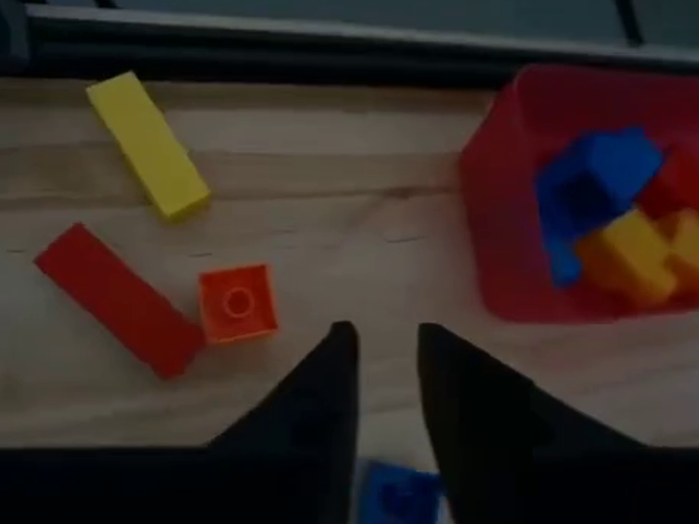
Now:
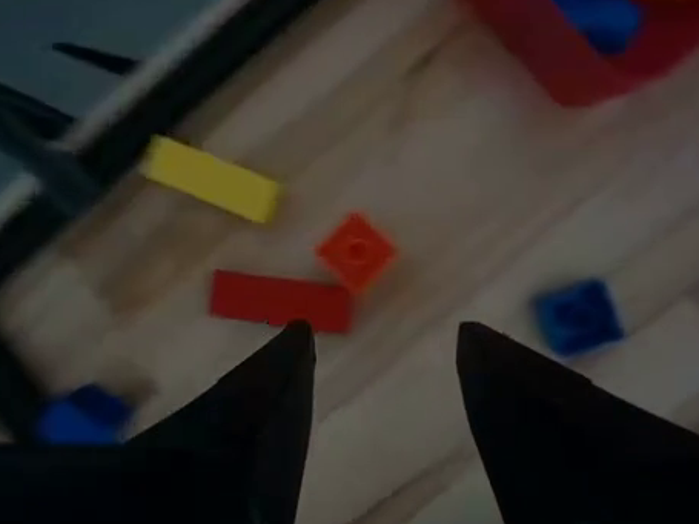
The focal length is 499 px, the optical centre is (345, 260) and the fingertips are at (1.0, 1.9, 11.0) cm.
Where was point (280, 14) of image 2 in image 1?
[316, 68]
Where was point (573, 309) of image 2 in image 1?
[398, 493]
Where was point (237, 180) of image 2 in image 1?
[174, 164]
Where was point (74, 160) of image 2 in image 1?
[24, 24]
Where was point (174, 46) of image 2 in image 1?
[216, 21]
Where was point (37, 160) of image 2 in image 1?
out of view
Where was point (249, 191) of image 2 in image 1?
[178, 181]
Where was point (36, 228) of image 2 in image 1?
out of view
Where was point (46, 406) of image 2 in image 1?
out of view
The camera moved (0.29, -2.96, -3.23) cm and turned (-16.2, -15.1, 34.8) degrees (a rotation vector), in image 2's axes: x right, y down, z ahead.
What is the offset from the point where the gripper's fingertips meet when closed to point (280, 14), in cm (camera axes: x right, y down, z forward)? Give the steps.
In image 1: (316, 68)
Lens distortion: small
With the camera's turn undone = (316, 68) rotated by (16.2, 15.1, -34.8) degrees = (280, -86)
Parallax in y = -86 − 14 = -100 px
Pixels from centre = -86 − 260 = -346 px
Depth = (focal length × move down − pixels from centre × move ahead) ÷ parallax = (499 × (-2.96) − (-346) × (-3.23)) ÷ (-100) = (-1477.04 − 1117.58) ÷ (-100) = -2594.62 ÷ (-100) = 25.9 cm
Right of the camera = (x − centre x) × depth ÷ focal length = (280 − 345) × 25.9 ÷ 499 = -3.4 cm
Down from the camera = (y − centre y) × depth ÷ focal length = (14 − 260) × 25.9 ÷ 499 = -12.8 cm
From the fingertips = (right, down, depth) − fingertips = (-3.4, -12.8, 25.9) − (1.0, 1.9, 11.0) = (-4.4, -14.7, 14.9) cm
Between the fingers? no
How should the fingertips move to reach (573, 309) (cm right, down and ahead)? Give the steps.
In image 1: (398, 493)
Lens distortion: small
With the camera's turn undone = (398, 493) rotated by (16.2, 15.1, -34.8) degrees = (610, 248)
Parallax in y = 248 − 309 = -61 px
Pixels from centre = 248 − 260 = -12 px
Depth = (focal length × move down − pixels from centre × move ahead) ÷ parallax = (499 × (-2.96) − (-12) × (-3.23)) ÷ (-61) = (-1477.04 − 38.76) ÷ (-61) = -1515.8 ÷ (-61) = 24.8 cm
Right of the camera = (x − centre x) × depth ÷ focal length = (573 − 345) × 24.8 ÷ 499 = 11.3 cm
Down from the camera = (y − centre y) × depth ÷ focal length = (309 − 260) × 24.8 ÷ 499 = 2.4 cm
From the fingertips = (right, down, depth) − fingertips = (11.3, 2.4, 24.8) − (1.0, 1.9, 11.0) = (10.3, 0.5, 13.8) cm
Between the fingers? no
